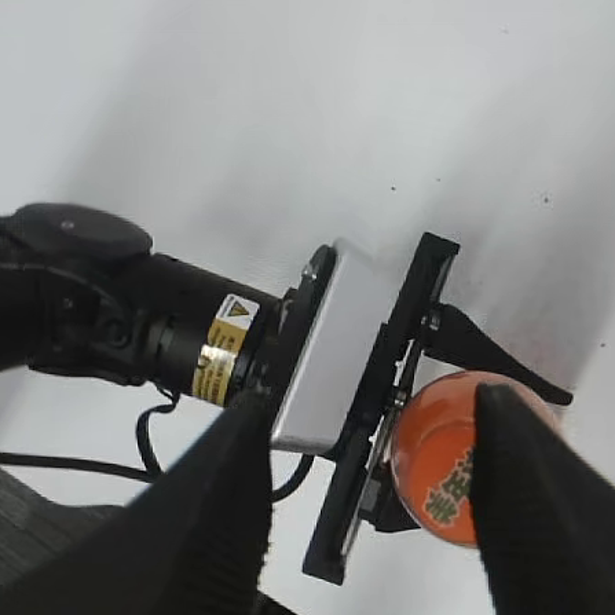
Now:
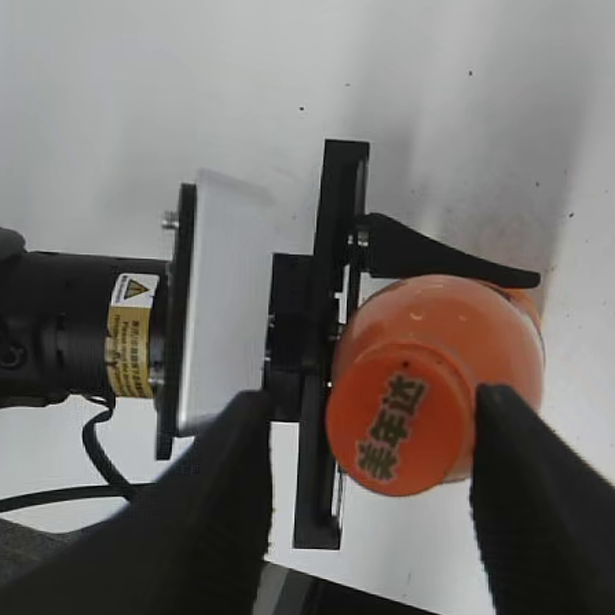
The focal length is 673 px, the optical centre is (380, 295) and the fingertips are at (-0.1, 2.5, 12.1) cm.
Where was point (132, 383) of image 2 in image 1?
[211, 388]
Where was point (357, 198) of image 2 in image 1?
[436, 287]
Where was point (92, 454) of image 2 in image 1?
[141, 440]
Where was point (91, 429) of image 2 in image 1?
[147, 417]
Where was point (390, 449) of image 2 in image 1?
[454, 502]
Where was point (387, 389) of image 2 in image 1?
[464, 456]
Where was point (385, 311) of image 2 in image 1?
[452, 393]
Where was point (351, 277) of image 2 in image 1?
[412, 350]
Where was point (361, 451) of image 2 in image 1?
[430, 497]
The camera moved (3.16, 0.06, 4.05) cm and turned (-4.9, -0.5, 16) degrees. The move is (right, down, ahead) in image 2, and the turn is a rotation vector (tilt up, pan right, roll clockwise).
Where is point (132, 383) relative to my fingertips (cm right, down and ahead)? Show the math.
Match in image 1: (211, 388)
Lens distortion: small
With the camera's turn undone = (211, 388) rotated by (4.9, 0.5, -16) degrees = (243, 372)
Shift in x = 243 − 132 = 111 px
Pixels from centre = 243 − 380 = -137 px
Depth = (focal length × move right − pixels from centre × move ahead) ÷ shift = (673 × 3.16 − (-137) × 4.05) ÷ 111 = (2126.68 − (-554.85)) ÷ 111 = 2681.53 ÷ 111 = 24.2 cm
Right of the camera = (x − centre x) × depth ÷ focal length = (132 − 380) × 24.2 ÷ 673 = -8.9 cm
Down from the camera = (y − centre y) × depth ÷ focal length = (383 − 295) × 24.2 ÷ 673 = 3.2 cm
From the fingertips = (right, down, depth) − fingertips = (-8.9, 3.2, 24.2) − (-0.1, 2.5, 12.1) = (-8.8, 0.7, 12.1) cm
Between the fingers? no
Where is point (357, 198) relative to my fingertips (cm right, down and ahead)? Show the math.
Match in image 1: (436, 287)
Lens distortion: small
With the camera's turn undone = (436, 287) rotated by (4.9, 0.5, -16) degrees = (430, 214)
Shift in x = 430 − 357 = 73 px
Pixels from centre = 430 − 380 = 50 px
Depth = (focal length × move right − pixels from centre × move ahead) ÷ shift = (673 × 3.16 − 50 × 4.05) ÷ 73 = (2126.68 − 202.5) ÷ 73 = 1924.18 ÷ 73 = 26.4 cm
Right of the camera = (x − centre x) × depth ÷ focal length = (357 − 380) × 26.4 ÷ 673 = -0.9 cm
Down from the camera = (y − centre y) × depth ÷ focal length = (198 − 295) × 26.4 ÷ 673 = -3.8 cm
From the fingertips = (right, down, depth) − fingertips = (-0.9, -3.8, 26.4) − (-0.1, 2.5, 12.1) = (-0.8, -6.3, 14.3) cm
Between the fingers? no
